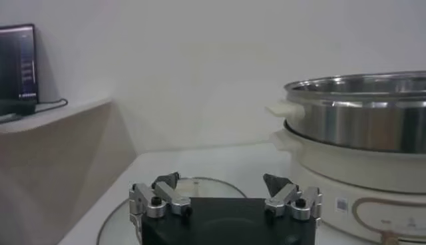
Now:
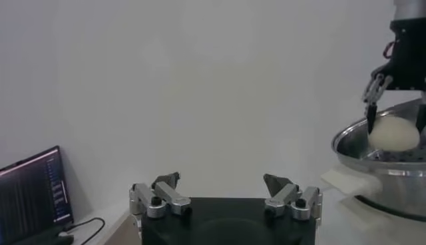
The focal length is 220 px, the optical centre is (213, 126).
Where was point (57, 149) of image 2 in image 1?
[32, 27]
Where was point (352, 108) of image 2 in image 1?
[322, 74]
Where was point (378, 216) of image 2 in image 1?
[294, 140]
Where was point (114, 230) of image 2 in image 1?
[75, 111]
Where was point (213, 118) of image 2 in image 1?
[195, 43]
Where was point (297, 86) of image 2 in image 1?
[282, 38]
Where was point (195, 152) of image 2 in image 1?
[170, 72]
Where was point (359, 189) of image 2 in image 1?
[286, 112]
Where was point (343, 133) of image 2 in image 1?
[301, 82]
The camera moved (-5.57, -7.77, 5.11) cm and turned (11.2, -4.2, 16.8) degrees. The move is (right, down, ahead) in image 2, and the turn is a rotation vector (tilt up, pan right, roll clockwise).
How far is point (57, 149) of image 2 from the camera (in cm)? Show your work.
Same point in image 1: (32, 27)
Lens distortion: small
With the camera's turn undone = (32, 27) rotated by (-11.2, 4.2, -16.8) degrees = (51, 126)
Shift in y = 126 - 149 = -23 px
Pixels from centre = 126 - 126 = 0 px
Depth = (focal length * move down - pixels from centre * move ahead) / shift = (220 * (-7.77) - 0 * 5.11) / (-23) = (-1709.4 - 0) / (-23) = -1709.4 / (-23) = 74.3 cm
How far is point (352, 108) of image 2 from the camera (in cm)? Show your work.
Same point in image 1: (322, 74)
Lens distortion: small
With the camera's turn undone = (322, 74) rotated by (-11.2, 4.2, -16.8) degrees = (324, 85)
Shift in x = 324 - 352 = -28 px
Pixels from centre = 324 - 213 = 111 px
Depth = (focal length * move right - pixels from centre * move ahead) / shift = (220 * (-5.57) - 111 * 5.11) / (-28) = (-1225.4 - 567.21) / (-28) = -1792.61 / (-28) = 64.0 cm
